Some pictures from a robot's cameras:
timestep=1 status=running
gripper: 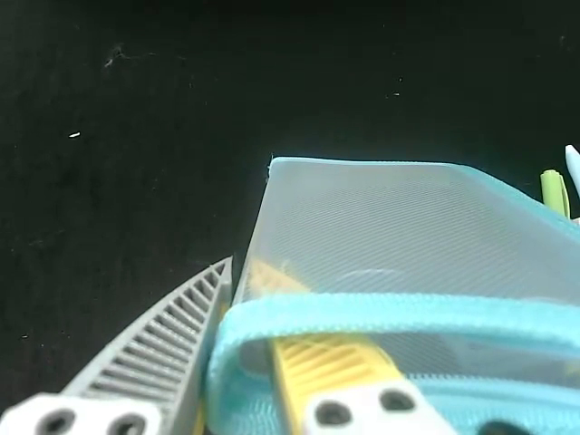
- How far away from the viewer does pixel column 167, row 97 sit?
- 0.275 m
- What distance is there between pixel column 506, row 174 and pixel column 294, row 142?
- 0.136 m
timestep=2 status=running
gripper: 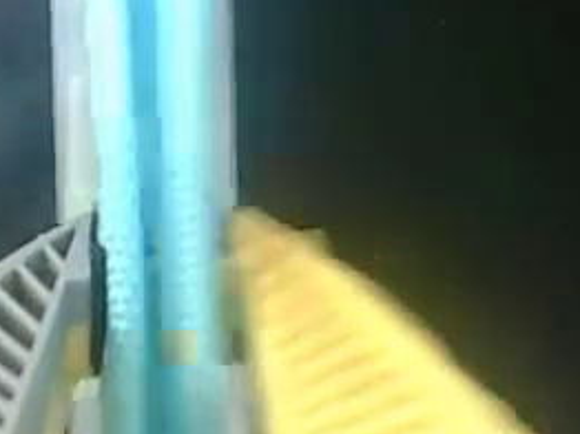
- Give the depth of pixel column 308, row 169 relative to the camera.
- 0.256 m
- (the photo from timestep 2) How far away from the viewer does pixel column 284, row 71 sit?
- 0.259 m
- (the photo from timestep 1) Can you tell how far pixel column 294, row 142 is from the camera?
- 0.269 m
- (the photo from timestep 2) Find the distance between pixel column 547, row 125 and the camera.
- 0.250 m
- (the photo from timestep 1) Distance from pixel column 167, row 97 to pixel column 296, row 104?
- 0.086 m
